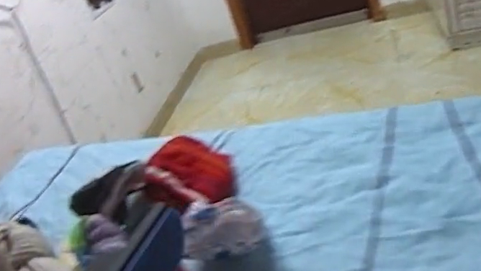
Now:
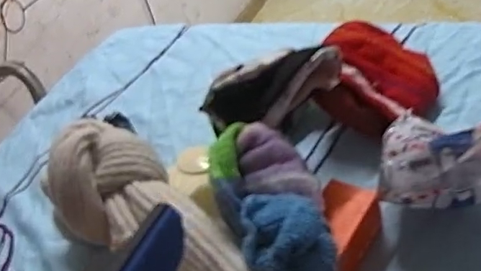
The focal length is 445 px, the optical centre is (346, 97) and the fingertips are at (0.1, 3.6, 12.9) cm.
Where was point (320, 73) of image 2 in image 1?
[132, 180]
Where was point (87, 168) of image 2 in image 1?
[4, 251]
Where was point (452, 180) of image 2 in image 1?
[209, 240]
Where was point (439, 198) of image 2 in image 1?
[207, 252]
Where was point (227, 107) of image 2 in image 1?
[80, 206]
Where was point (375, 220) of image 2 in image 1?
out of view
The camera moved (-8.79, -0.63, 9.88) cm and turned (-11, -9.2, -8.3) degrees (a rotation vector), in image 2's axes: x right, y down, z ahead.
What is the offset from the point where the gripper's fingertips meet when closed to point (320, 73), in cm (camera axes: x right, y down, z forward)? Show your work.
In image 1: (132, 180)
Lens distortion: too large to triangulate
Depth ≈ 18.8 cm
Right of the camera = (x − centre x) × depth ÷ focal length = (320 − 346) × 18.8 ÷ 445 = -1.1 cm
Down from the camera = (y − centre y) × depth ÷ focal length = (73 − 97) × 18.8 ÷ 445 = -1.0 cm
Offset = (right, down, depth) − fingertips = (-1.1, -1.0, 18.8) − (0.1, 3.6, 12.9) = (-1.2, -4.6, 5.9) cm
Between the fingers? no
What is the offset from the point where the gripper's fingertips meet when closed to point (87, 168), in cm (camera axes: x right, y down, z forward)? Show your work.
In image 1: (4, 251)
Lens distortion: too large to triangulate
Depth ≈ 17.2 cm
Right of the camera ≈ -11.6 cm
Down from the camera ≈ 3.2 cm
Offset = (right, down, depth) − fingertips = (-11.6, 3.2, 17.2) − (0.1, 3.6, 12.9) = (-11.7, -0.4, 4.3) cm
Between the fingers? no
